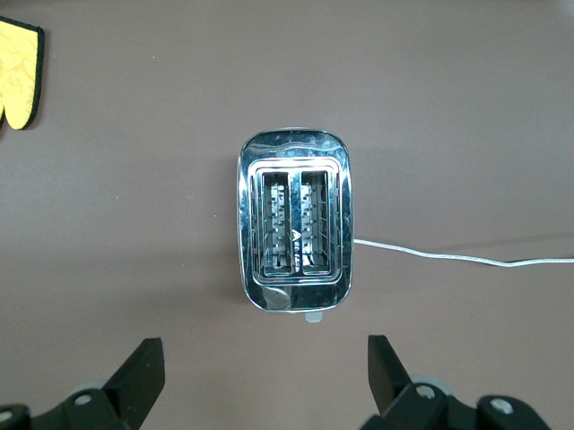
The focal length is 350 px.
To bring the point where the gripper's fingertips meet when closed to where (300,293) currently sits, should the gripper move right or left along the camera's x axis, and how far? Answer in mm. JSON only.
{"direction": "right", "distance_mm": 26}

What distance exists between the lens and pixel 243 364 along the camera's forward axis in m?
0.66

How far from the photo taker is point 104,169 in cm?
62.7

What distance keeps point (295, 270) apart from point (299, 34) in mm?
430

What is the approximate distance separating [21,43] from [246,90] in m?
0.39

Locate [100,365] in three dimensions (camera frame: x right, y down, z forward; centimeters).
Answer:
(-35.6, 28.2, 64.7)

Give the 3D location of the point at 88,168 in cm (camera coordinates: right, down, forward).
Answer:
(-36.5, -8.7, 62.6)

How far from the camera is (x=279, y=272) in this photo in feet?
1.54

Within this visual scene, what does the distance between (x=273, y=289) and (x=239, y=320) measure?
0.732ft

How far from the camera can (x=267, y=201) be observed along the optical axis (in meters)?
0.49

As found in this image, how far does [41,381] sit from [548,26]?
1.15 m

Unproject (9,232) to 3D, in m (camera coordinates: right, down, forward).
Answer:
(-0.511, 0.029, 0.628)

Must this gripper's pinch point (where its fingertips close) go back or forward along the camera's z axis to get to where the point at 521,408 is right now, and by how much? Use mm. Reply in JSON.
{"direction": "back", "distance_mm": 71}

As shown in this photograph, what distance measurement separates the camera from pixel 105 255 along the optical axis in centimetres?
63.6

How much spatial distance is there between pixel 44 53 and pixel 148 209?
330 millimetres

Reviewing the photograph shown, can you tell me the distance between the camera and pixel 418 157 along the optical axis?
641mm

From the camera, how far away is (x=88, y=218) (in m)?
0.63

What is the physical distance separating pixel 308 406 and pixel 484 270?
0.42m

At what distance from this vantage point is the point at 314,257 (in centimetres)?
50.6

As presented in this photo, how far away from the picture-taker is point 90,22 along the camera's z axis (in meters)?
0.61

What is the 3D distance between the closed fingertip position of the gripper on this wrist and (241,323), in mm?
513

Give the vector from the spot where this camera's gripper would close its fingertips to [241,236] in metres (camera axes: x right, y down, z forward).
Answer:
(-0.052, -0.033, 0.297)
